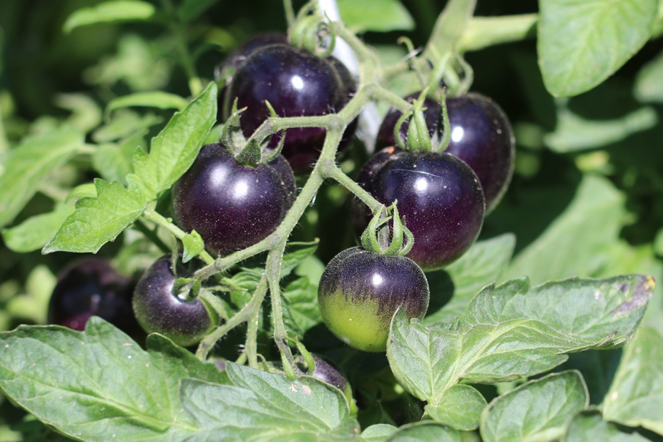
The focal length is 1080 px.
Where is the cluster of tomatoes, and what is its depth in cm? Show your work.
Location: (270, 196)
Endpoints: (58, 285), (512, 153)
Span in pixels = sqrt((512 - 58)^2 + (285 - 153)^2) = 473 px
Real span ≈ 14.0 cm
Depth = focal length * real span / span in pixels = 1080 * 14.0 / 473 = 32.0 cm
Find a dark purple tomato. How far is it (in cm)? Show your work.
Location: (469, 139)
Endpoints: (392, 110), (512, 163)
Span in pixels = sqrt((512 - 392)^2 + (163 - 110)^2) = 131 px
Real span ≈ 4.3 cm
Depth = focal length * real span / span in pixels = 1080 * 4.3 / 131 = 35.5 cm
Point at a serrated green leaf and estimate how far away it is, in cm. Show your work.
Location: (516, 332)
Endpoints: (390, 366), (649, 295)
Span in pixels = sqrt((649 - 390)^2 + (366 - 295)^2) = 269 px
Real span ≈ 7.4 cm
Depth = focal length * real span / span in pixels = 1080 * 7.4 / 269 = 29.7 cm
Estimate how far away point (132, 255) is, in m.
0.405
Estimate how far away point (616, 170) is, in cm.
50.5
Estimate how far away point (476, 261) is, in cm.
37.1
